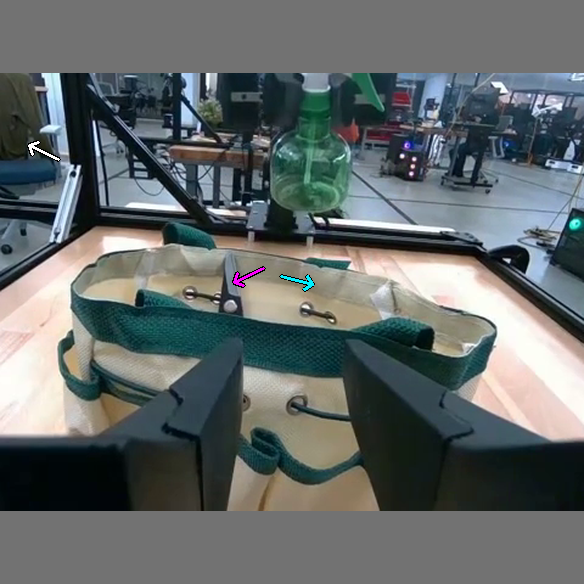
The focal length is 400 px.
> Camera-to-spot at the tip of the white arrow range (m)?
2.61
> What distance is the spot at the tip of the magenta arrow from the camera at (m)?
0.23
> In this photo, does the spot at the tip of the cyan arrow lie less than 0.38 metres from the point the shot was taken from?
Yes.
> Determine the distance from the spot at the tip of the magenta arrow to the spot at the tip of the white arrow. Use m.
3.15
